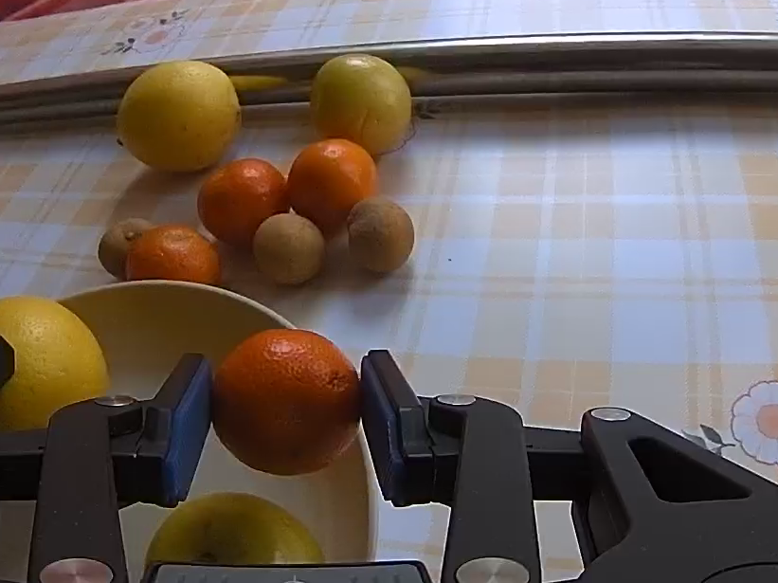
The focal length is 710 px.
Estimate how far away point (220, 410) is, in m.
0.128
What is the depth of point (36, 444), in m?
0.087
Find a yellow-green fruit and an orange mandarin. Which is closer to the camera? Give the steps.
Yellow-green fruit: pixel (236, 527), depth ≈ 15.9 cm
Orange mandarin: pixel (286, 399), depth ≈ 12.3 cm
Compare the depths: 12.3 < 15.9
Closer: orange mandarin
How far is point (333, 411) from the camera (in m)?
0.124
